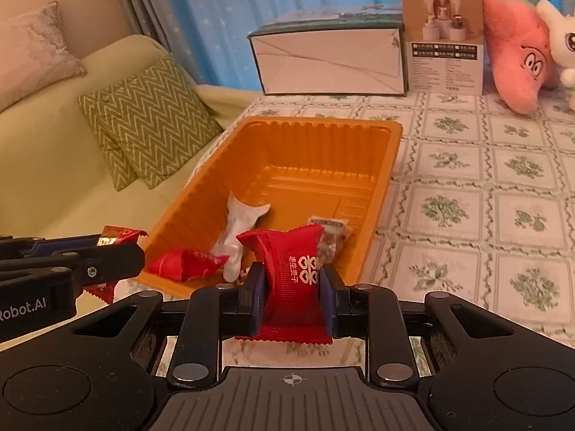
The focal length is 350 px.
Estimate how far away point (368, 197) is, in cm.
39.8
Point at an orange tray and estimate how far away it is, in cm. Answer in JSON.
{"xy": [325, 167], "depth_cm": 44.9}
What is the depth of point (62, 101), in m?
1.01
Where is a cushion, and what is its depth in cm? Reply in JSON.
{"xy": [152, 112], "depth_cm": 112.2}
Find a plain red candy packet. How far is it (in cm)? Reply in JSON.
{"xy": [291, 317], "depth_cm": 13.4}
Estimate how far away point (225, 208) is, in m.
0.41
